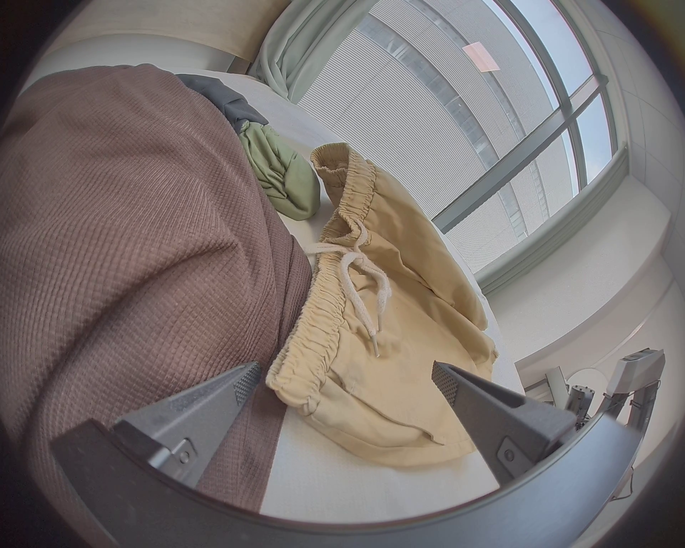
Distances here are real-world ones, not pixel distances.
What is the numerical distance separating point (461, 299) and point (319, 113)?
3.884 feet

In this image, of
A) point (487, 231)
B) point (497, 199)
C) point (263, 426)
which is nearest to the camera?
point (263, 426)

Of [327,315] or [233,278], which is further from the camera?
[327,315]

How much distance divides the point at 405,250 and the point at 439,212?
1.445 m

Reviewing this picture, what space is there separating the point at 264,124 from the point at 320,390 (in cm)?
27.9

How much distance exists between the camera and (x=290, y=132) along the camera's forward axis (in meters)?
0.331

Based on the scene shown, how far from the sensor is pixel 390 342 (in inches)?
6.35

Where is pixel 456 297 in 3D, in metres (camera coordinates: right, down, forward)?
(0.161, 0.033, 0.233)

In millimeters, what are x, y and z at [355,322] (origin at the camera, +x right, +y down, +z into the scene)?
(11, 36, 136)

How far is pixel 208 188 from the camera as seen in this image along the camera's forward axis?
3.50 inches

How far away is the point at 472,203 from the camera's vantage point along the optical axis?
1134 millimetres

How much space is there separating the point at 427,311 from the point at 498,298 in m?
2.065

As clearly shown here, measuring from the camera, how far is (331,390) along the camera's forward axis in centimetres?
9.3

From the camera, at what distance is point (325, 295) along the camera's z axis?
0.132 metres

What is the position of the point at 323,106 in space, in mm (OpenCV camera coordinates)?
(-103, -953, 828)

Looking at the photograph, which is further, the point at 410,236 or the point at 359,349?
the point at 410,236

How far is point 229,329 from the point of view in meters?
0.070

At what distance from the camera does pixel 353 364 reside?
11.7 cm

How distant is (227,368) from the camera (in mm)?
65

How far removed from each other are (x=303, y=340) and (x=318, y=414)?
41 millimetres

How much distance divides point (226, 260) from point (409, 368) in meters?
0.180

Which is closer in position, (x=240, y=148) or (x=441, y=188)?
(x=240, y=148)

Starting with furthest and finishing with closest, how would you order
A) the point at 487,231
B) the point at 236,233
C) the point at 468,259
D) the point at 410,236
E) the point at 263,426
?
1. the point at 468,259
2. the point at 487,231
3. the point at 410,236
4. the point at 236,233
5. the point at 263,426
